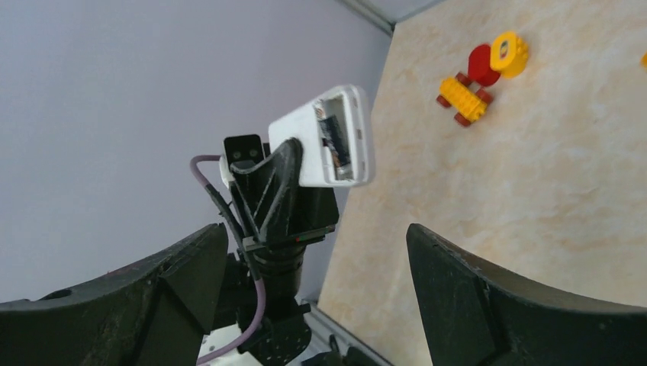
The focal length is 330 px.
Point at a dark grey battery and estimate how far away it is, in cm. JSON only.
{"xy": [333, 136], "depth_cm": 18.2}
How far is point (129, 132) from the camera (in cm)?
59.0
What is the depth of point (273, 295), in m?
0.337
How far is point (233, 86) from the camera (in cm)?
67.9
